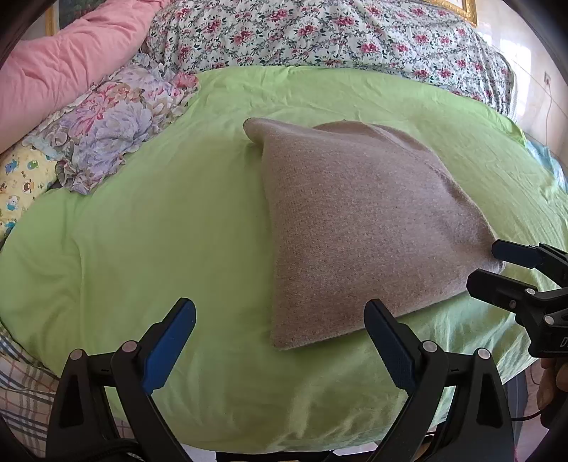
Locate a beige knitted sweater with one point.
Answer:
(359,227)
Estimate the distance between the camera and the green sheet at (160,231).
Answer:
Relative to the camera, the green sheet at (160,231) sits at a depth of 0.225m.
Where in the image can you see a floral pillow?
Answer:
(118,121)
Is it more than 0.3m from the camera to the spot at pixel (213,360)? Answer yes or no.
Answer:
No.
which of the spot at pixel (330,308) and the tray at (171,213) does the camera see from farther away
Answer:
This photo doesn't show any tray.
